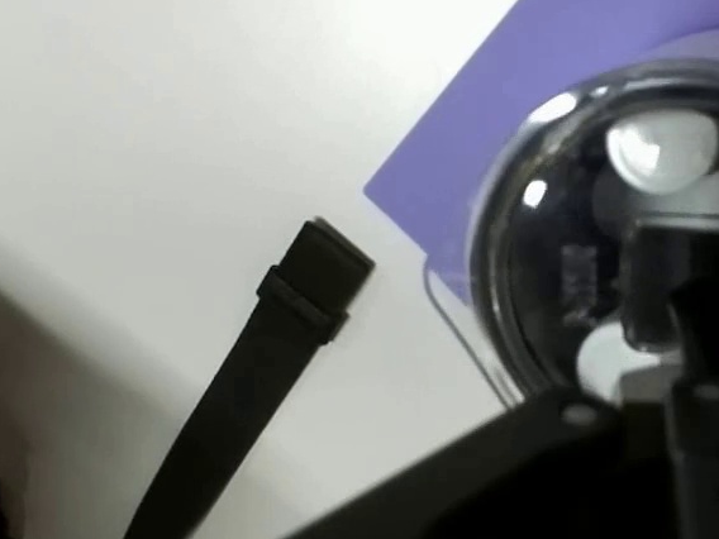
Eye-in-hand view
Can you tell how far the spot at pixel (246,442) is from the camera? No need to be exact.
0.36 metres

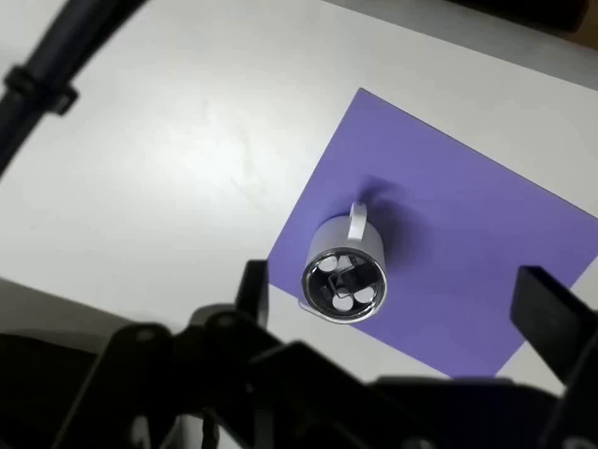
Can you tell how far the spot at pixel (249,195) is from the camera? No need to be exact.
0.54 metres

